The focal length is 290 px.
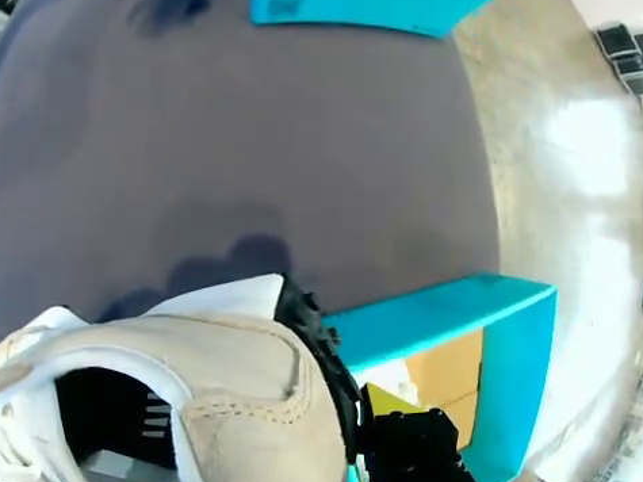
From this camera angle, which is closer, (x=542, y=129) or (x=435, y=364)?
(x=435, y=364)

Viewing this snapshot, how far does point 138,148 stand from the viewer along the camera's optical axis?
28.0 cm

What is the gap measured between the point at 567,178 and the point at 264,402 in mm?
2508

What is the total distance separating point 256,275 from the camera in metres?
0.32

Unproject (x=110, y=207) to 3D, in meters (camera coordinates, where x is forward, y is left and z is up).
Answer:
(0.274, 0.254, 0.050)

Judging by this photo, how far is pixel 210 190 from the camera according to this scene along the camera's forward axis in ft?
0.99

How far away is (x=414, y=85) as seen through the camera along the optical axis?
0.36 metres

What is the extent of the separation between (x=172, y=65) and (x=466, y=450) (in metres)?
0.81

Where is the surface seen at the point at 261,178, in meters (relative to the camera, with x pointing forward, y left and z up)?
(0.316, 0.068, 0.073)

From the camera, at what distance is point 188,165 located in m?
0.30

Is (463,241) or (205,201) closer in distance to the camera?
(205,201)

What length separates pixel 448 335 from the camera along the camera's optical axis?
0.22 meters

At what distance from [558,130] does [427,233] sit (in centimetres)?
224.6

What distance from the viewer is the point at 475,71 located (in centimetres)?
132.5

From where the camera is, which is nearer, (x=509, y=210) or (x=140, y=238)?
(x=140, y=238)

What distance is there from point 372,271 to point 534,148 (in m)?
1.87

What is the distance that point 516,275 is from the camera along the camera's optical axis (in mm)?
1446
